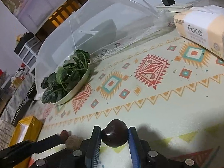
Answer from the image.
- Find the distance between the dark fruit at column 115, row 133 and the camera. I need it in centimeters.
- 11.3cm from the camera.
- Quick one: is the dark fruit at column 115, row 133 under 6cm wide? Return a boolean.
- True
